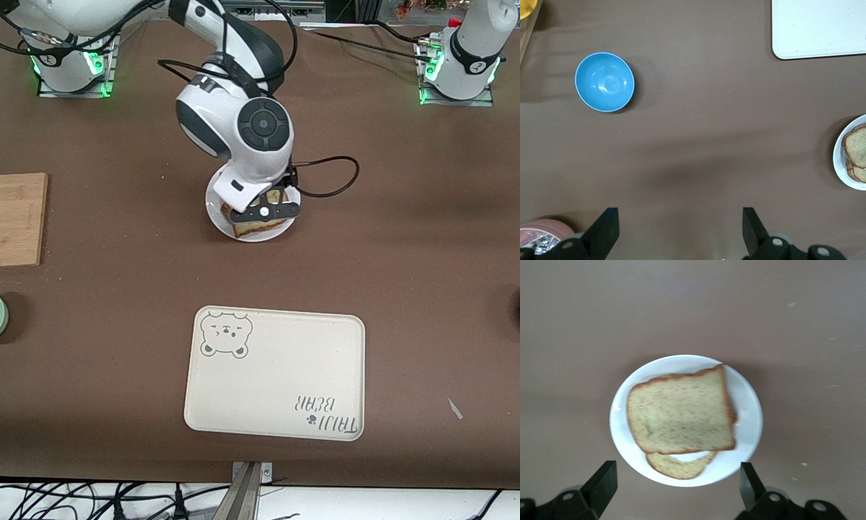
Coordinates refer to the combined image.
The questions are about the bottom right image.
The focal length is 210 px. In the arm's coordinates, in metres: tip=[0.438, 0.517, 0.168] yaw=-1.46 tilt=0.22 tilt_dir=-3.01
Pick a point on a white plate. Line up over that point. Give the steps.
White plate: pixel (750, 422)
Where the gripper would land: (684, 407)
Gap right in the image ≈ 0.096 m
Gap up in the image ≈ -0.038 m
Image right, in the arm's axes = (cos(yaw), sin(yaw)) = (cos(-1.46), sin(-1.46)) = (0.111, -0.994)
Image up, in the arm's axes = (-sin(yaw), cos(yaw)) = (0.994, 0.111)
Move = gap right · image right + gap up · image up = 0.096 · (0.111, -0.994) + (-0.038) · (0.994, 0.111) = (-0.027, -0.100) m
New position = tip + move = (0.438, 0.517) + (-0.027, -0.100) = (0.411, 0.417) m
Distance to move = √((-0.027)² + (-0.100)²) = 0.104 m
Lined up already (within 0.02 m)? 0.104 ≥ 0.02, so no
